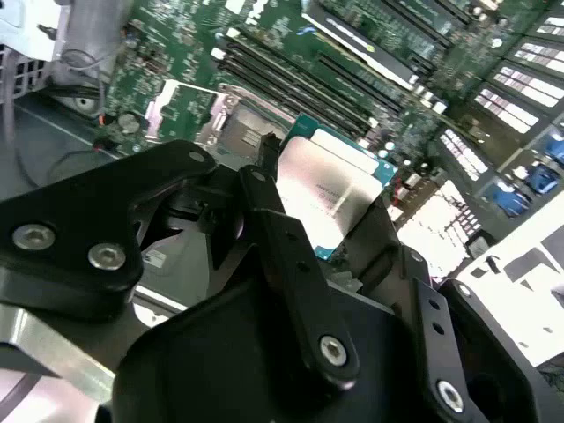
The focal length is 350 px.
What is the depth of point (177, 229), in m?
0.106
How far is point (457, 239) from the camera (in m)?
0.393
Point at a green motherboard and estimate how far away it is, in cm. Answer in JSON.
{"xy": [269, 48], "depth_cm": 29.5}
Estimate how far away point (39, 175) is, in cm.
28.4
